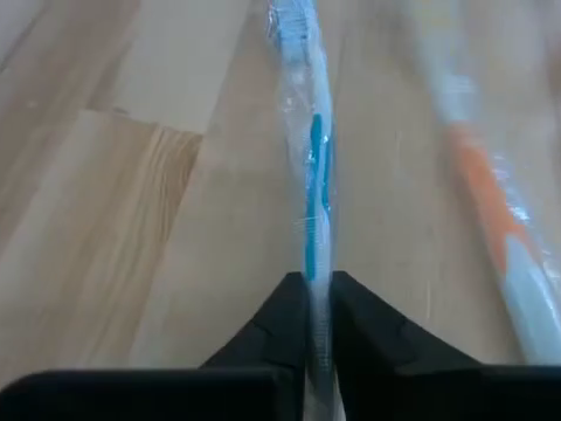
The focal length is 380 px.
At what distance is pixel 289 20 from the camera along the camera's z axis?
0.525ft

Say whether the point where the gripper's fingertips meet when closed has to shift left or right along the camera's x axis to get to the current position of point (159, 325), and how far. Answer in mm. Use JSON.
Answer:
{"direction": "left", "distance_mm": 44}

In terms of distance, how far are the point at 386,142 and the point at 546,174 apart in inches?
2.50

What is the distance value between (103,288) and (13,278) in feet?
0.08

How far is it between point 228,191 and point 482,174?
0.304ft

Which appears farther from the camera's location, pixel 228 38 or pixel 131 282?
pixel 228 38

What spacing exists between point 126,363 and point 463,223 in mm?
112

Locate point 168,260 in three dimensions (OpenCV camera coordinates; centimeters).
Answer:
(-3.2, 1.4, 11.0)

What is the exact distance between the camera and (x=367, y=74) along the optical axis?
0.506 feet

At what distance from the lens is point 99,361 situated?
96 millimetres

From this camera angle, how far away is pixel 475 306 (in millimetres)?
115

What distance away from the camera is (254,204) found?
12.1 centimetres

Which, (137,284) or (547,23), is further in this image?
(547,23)

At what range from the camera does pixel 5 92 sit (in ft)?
0.42

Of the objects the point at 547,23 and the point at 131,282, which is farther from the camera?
the point at 547,23

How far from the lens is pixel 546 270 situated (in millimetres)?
123

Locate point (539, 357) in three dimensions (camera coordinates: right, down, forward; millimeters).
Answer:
(76, 43, 109)

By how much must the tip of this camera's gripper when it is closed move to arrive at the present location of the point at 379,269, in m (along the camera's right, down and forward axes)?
(0.019, -0.002, 0.007)

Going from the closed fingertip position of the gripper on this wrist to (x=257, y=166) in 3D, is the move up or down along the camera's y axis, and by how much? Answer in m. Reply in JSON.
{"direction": "up", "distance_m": 0.035}

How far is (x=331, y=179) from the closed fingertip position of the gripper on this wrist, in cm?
3.7

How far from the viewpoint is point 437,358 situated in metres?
0.06

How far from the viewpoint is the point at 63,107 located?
0.423 feet

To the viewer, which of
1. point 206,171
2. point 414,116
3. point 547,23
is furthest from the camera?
point 547,23

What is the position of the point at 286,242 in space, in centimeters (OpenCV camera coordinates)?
(0.2, 1.0, 11.7)

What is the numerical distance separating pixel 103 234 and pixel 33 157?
3.6cm

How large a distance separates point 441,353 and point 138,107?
120 mm

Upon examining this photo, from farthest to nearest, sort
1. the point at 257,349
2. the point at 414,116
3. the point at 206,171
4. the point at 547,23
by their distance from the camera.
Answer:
1. the point at 547,23
2. the point at 414,116
3. the point at 206,171
4. the point at 257,349
